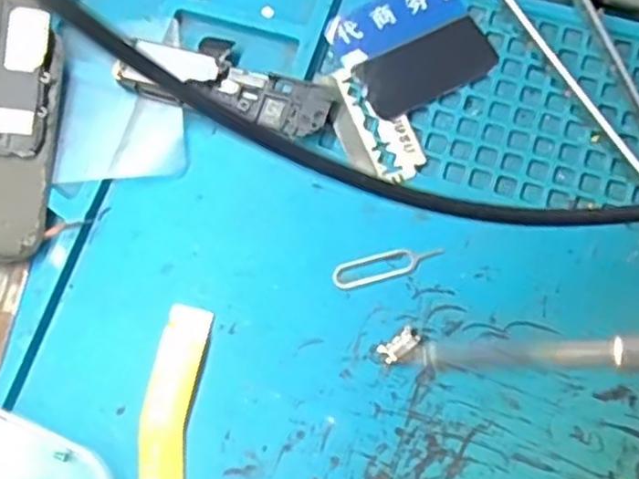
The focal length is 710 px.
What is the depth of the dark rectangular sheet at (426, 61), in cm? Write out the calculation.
Edge pixels: (365, 98), (489, 41)
Real size ≈ 4.3 cm
Apparent size = √((489 − 365)² + (98 − 41)²) = 136 px
Depth = focal length × real size / apparent size = 710 × 4.3 / 136 = 22.4 cm
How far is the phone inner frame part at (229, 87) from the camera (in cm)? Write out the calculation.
Edge pixels: (116, 63), (326, 123)
Real size ≈ 6.8 cm
Apparent size = √((326 − 116)² + (123 − 63)²) = 218 px
Depth = focal length × real size / apparent size = 710 × 6.8 / 218 = 22.1 cm
